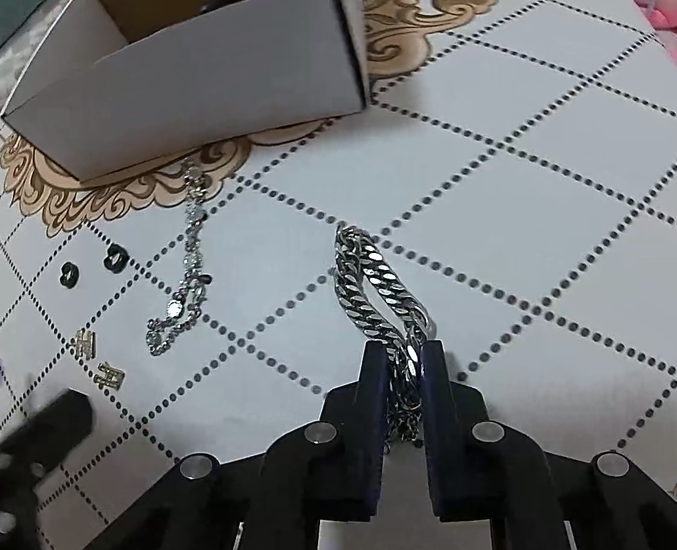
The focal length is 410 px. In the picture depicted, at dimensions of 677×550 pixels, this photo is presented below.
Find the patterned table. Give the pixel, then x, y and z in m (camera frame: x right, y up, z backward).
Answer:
(570, 209), at (0.085, 0.023, -0.130)

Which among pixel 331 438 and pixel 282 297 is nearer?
pixel 331 438

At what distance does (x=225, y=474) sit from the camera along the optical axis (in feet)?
0.23

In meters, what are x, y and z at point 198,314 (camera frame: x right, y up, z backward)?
(-0.056, -0.016, -0.155)

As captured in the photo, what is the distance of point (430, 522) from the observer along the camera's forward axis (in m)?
0.11

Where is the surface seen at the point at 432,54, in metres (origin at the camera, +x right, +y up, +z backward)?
(0.042, 0.104, -0.167)

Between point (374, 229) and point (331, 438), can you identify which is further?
point (374, 229)

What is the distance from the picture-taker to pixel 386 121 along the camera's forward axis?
161 millimetres

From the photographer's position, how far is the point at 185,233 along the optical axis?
0.17 meters

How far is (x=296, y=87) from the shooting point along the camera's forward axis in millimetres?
150

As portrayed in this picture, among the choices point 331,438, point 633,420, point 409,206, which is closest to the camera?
point 331,438

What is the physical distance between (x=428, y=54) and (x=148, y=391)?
195 millimetres

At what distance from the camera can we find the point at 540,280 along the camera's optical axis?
0.13m

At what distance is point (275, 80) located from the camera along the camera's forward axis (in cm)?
14.5

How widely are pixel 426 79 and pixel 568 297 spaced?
4.43 inches

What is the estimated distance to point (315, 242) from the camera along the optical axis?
152mm

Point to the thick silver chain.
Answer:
(373, 275)

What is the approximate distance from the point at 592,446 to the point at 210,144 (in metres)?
0.20

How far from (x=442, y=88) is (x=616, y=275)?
4.21 inches
